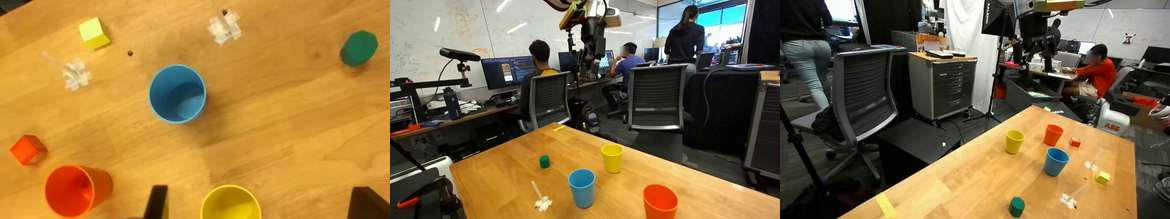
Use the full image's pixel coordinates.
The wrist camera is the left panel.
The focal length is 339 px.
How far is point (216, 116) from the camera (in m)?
0.519
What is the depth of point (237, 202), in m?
0.514
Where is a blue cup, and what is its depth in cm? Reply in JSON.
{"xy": [177, 94], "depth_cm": 52.4}
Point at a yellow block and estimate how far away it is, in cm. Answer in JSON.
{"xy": [94, 34], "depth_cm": 51.9}
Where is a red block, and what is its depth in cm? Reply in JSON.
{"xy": [28, 149], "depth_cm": 54.3}
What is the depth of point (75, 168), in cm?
49.3
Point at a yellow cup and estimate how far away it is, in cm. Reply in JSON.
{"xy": [231, 215], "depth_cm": 51.7}
